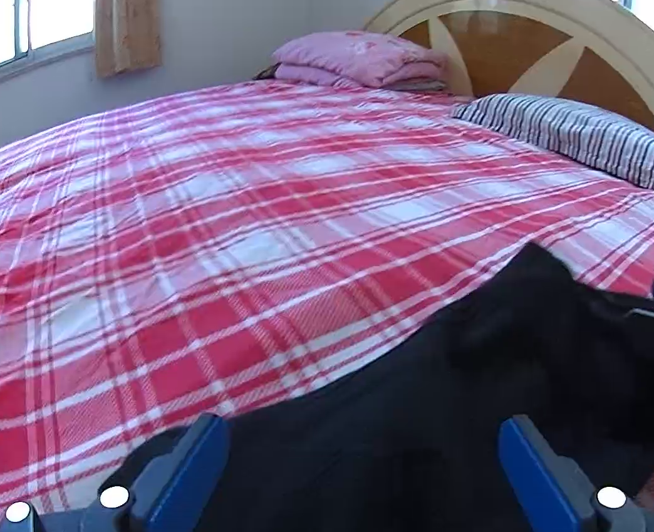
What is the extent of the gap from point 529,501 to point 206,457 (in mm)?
86

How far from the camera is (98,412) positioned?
18.3 centimetres

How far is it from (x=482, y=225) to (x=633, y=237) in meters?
0.188

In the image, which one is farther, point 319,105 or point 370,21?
point 370,21

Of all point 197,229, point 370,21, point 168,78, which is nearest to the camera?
point 197,229

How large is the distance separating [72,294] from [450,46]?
4.784 feet

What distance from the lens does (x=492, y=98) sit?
0.839 m

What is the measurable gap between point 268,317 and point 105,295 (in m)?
0.143

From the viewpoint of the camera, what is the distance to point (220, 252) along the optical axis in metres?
0.322

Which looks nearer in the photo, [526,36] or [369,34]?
[526,36]

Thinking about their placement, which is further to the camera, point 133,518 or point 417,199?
point 417,199

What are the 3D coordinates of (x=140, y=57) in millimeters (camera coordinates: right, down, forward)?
(-998, -1125, 1637)

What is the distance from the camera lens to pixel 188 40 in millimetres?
1805

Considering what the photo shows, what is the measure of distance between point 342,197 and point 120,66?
73.40 inches

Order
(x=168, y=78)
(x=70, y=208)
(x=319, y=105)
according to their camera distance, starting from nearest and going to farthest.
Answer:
(x=70, y=208)
(x=319, y=105)
(x=168, y=78)

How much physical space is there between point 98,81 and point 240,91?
3.843 ft

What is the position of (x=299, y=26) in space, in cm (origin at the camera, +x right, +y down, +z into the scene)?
(-20.5, -151.4, 207.3)

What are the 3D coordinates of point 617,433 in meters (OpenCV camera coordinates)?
(0.147, 0.081, 0.139)

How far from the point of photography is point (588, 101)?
855 millimetres

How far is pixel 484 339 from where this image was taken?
17.2 centimetres

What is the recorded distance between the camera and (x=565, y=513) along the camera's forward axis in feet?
0.181

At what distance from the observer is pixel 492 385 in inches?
6.31

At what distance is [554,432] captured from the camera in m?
0.144
